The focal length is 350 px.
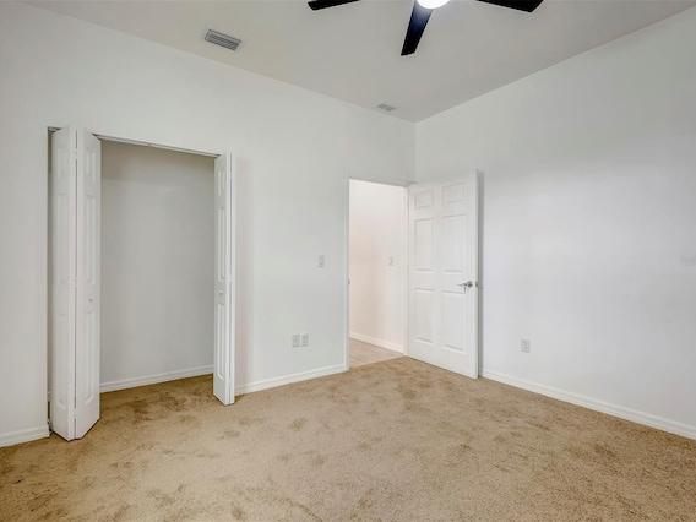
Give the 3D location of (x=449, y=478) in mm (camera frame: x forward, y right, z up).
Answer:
(1940, 545, -1183)

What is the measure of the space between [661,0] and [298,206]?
296 cm

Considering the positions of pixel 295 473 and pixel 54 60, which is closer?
pixel 295 473

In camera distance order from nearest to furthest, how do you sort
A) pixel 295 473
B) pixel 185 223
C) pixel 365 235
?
1. pixel 295 473
2. pixel 185 223
3. pixel 365 235

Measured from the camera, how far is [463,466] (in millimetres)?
2059

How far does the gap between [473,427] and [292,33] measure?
10.4 feet

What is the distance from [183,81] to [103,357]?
249 cm

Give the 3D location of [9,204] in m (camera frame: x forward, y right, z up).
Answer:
(2.15, -2.17, 0.36)

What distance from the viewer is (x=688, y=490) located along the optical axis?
193cm

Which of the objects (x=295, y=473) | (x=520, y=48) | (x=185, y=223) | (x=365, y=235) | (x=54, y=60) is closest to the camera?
(x=295, y=473)

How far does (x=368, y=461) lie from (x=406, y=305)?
2435 mm

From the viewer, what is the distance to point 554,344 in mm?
3161

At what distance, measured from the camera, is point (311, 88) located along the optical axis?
3.46 metres

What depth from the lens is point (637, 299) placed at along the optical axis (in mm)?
2712

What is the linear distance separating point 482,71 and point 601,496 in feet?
10.5

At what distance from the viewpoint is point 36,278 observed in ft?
7.32

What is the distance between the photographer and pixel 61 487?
5.77ft

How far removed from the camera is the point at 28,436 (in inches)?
86.5

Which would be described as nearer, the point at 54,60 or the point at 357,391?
the point at 54,60

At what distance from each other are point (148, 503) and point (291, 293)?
1.96 m

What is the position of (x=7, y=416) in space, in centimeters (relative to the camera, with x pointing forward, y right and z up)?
(215, -218, -99)

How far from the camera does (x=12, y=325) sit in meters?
2.17
